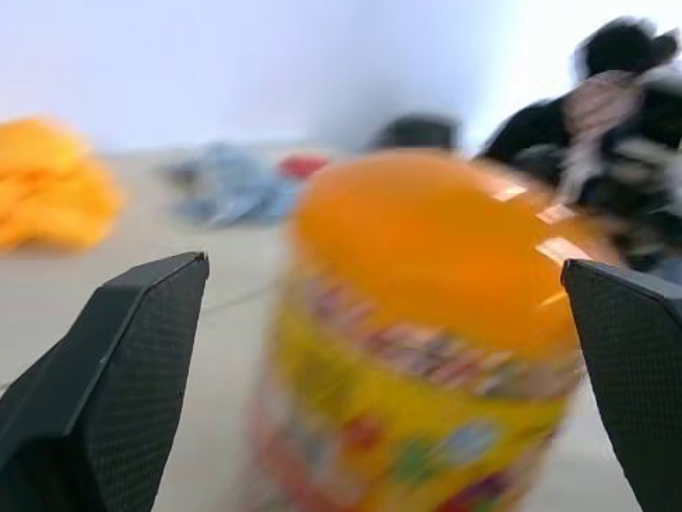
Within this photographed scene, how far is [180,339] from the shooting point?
0.087m

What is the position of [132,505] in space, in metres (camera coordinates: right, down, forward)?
(-0.026, 0.031, 0.069)

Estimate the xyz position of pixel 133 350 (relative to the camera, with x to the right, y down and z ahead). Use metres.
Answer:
(-0.026, 0.012, 0.069)

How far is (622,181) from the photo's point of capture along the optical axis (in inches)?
13.90

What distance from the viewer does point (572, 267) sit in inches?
3.98

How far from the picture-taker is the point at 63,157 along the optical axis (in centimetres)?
51.3

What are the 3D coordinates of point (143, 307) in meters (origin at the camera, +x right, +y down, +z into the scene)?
(-0.026, 0.007, 0.072)

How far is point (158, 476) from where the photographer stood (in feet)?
0.257

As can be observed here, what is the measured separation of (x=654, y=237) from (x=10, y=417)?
0.369 metres

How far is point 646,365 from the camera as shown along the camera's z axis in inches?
2.95

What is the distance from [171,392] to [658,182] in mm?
348

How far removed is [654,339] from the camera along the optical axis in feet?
0.240

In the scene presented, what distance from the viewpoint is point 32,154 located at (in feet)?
1.628

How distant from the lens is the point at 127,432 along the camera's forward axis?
0.068 metres
